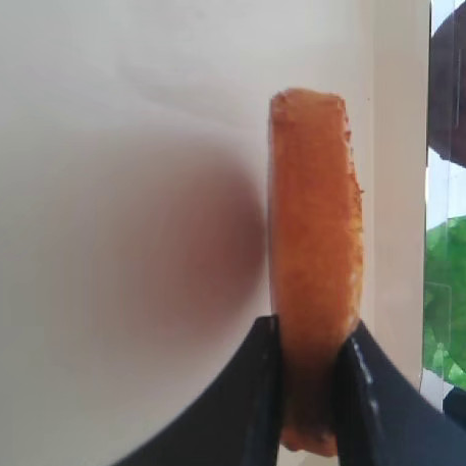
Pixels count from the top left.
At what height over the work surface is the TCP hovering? 2.1in
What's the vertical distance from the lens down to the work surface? 4.7in
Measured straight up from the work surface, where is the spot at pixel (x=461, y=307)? 1.2in
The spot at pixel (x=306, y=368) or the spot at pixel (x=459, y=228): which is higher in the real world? the spot at pixel (x=306, y=368)
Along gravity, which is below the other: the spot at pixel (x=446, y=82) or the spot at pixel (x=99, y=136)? the spot at pixel (x=99, y=136)
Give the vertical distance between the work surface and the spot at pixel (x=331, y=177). 2.7in
